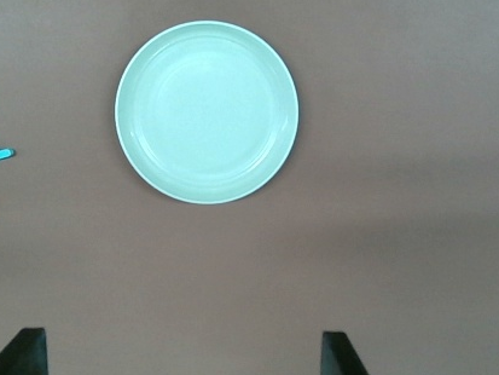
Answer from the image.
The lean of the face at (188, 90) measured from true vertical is 88°.
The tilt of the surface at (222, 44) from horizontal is 23°.
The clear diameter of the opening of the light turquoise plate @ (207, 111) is 18.7 centimetres.
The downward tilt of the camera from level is 76°.
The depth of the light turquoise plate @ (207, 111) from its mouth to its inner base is 2.0 centimetres.
